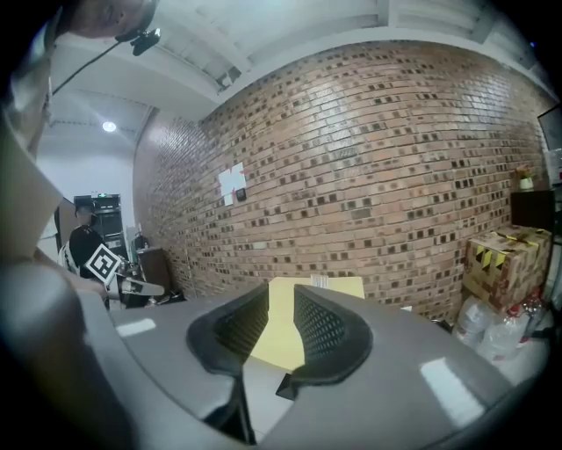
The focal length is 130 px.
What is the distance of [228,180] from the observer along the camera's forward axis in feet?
3.59

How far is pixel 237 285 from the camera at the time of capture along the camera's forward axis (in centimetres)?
118.7

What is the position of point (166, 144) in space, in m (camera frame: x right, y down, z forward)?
(-1.981, -1.299, 1.687)

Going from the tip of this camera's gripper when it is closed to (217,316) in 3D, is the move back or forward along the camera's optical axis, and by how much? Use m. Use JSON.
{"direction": "back", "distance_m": 0.056}

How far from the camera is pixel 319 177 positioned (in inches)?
30.87

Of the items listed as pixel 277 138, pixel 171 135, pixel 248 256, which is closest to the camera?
pixel 277 138

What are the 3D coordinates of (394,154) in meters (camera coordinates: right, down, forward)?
(0.651, -0.376, 0.580)

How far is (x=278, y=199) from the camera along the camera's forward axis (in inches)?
35.97

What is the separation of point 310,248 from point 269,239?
1.022ft

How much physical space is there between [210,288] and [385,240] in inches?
71.00

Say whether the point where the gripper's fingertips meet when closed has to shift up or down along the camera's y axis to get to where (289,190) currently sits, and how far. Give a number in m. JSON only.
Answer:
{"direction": "up", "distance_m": 0.250}

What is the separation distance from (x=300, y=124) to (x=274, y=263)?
1.01m

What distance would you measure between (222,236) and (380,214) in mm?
1261

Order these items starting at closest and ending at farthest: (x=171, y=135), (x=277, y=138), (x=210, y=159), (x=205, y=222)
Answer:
(x=277, y=138)
(x=210, y=159)
(x=205, y=222)
(x=171, y=135)

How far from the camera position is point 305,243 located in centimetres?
86.5

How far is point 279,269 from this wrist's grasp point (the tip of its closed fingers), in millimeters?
918

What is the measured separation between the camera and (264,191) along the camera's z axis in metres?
0.95

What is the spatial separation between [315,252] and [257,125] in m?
1.05

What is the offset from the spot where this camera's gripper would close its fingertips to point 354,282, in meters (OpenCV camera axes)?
(0.430, 0.311, 0.567)

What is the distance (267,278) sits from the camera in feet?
3.36

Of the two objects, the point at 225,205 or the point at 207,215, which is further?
the point at 207,215

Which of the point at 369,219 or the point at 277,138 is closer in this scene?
the point at 369,219

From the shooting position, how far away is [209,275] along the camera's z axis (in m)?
1.38

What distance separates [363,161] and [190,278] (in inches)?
92.55

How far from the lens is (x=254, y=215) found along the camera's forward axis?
1.01 m

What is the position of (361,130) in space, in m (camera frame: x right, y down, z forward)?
(0.481, -0.536, 0.640)

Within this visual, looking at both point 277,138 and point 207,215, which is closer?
point 277,138
